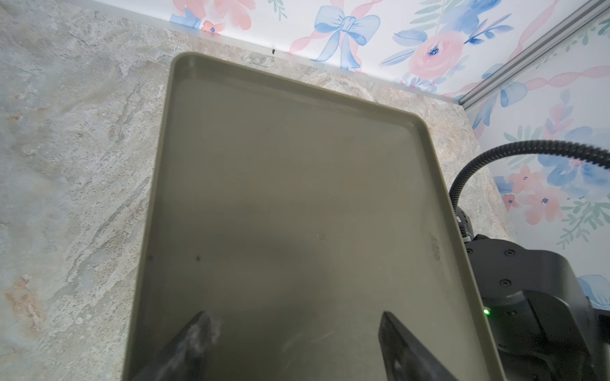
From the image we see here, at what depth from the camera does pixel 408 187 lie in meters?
0.173

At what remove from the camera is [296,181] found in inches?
5.41

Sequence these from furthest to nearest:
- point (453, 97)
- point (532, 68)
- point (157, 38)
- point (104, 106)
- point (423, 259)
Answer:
point (453, 97), point (532, 68), point (157, 38), point (104, 106), point (423, 259)

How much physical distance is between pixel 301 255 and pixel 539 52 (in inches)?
32.59

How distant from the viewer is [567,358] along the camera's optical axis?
15.3cm

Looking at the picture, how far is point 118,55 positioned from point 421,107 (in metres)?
0.649

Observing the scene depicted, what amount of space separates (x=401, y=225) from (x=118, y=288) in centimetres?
28.9

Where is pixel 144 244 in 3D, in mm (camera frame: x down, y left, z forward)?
(20, 66, 91)

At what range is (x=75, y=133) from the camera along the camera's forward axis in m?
0.272

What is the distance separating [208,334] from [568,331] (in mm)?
208

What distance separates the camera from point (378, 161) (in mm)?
170

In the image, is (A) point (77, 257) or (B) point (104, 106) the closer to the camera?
(A) point (77, 257)

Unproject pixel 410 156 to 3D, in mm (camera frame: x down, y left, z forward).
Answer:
(-25, -83, 186)

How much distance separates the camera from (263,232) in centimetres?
12.0

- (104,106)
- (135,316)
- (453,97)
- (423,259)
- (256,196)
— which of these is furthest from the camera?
(453,97)

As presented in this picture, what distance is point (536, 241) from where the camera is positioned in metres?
0.608

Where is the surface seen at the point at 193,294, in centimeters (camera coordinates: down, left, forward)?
(4.3, 4.9, 9.9)

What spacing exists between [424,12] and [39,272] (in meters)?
0.715

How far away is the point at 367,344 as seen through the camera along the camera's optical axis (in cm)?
12.2

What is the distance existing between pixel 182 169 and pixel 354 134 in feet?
0.381

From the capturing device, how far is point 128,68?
0.328 metres

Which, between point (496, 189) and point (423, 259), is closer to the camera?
point (423, 259)

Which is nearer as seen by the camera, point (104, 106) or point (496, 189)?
point (104, 106)
